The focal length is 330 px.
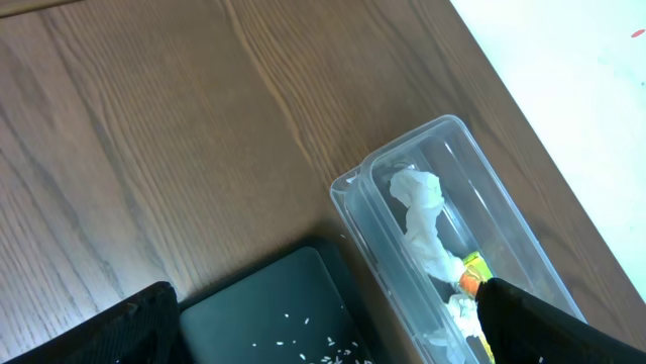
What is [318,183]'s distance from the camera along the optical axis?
397mm

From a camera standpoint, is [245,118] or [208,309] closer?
[208,309]

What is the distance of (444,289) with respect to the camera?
0.395 m

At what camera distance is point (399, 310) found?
38.0 cm

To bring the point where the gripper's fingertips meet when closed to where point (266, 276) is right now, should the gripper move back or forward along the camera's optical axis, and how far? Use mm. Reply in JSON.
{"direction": "forward", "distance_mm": 256}

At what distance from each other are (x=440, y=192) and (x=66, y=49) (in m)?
0.456

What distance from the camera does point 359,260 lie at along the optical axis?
38.6 centimetres

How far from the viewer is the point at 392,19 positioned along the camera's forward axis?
495 millimetres

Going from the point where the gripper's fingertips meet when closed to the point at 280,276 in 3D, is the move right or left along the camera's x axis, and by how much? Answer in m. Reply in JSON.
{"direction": "left", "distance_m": 0.048}

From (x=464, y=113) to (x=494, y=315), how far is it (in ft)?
1.500

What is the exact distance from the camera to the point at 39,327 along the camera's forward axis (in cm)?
29.2

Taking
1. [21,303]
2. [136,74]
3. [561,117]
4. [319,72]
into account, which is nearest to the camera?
[21,303]

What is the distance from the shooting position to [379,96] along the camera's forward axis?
1.484 ft

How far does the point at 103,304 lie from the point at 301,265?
0.637 ft

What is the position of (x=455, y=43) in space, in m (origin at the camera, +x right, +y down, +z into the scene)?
(0.207, -0.220, 0.517)

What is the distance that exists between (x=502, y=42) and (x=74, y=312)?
0.637m

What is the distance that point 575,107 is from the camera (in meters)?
0.451

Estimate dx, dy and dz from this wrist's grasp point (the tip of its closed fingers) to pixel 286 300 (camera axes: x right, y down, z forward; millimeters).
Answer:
(-41, 92, 255)

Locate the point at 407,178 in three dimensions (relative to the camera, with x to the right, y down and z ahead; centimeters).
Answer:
(10.0, -0.5, 40.2)

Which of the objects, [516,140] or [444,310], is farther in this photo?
[516,140]

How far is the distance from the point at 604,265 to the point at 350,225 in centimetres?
40.4

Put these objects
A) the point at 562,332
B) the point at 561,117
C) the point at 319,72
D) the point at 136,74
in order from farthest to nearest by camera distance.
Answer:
the point at 561,117 → the point at 319,72 → the point at 136,74 → the point at 562,332

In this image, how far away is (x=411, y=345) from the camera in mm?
376

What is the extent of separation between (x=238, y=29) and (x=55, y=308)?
0.363 m

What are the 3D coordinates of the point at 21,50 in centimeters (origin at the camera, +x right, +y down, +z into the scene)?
(-32.4, -14.1, 34.6)

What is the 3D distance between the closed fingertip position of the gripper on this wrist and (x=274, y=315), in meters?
0.274

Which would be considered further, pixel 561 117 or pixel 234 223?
pixel 561 117
